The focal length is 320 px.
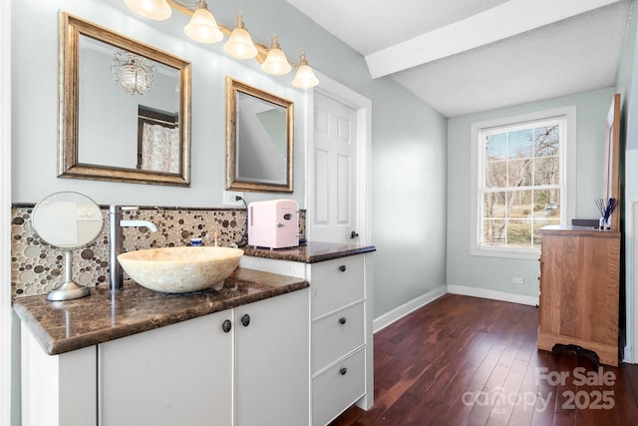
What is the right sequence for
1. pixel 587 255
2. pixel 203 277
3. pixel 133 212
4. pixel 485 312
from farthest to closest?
pixel 485 312
pixel 587 255
pixel 133 212
pixel 203 277

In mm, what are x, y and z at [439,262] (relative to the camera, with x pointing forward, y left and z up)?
(4344, -1654, -686)

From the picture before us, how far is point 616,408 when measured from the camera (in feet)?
6.06

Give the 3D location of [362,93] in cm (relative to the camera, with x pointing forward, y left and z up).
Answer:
(283, -39, 107)

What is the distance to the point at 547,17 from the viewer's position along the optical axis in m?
2.11

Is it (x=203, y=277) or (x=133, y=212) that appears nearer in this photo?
(x=203, y=277)

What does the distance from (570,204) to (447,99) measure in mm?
1865

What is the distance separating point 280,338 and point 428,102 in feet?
11.7

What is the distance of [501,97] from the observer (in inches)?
146

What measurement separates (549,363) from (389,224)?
1680 millimetres

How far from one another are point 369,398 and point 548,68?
129 inches

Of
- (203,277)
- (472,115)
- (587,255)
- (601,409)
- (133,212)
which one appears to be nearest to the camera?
(203,277)

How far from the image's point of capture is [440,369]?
2287 mm

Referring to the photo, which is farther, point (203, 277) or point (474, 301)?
point (474, 301)

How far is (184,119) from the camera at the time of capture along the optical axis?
1572mm

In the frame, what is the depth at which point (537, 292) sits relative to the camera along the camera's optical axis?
151 inches

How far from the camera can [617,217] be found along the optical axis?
2432mm

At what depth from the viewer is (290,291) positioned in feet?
4.39

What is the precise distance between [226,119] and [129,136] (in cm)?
53

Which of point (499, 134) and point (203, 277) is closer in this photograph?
point (203, 277)

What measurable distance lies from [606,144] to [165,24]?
154 inches

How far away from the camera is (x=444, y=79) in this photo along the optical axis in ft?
10.6

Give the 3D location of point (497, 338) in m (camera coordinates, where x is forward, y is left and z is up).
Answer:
(2.84, -1.61, -1.13)
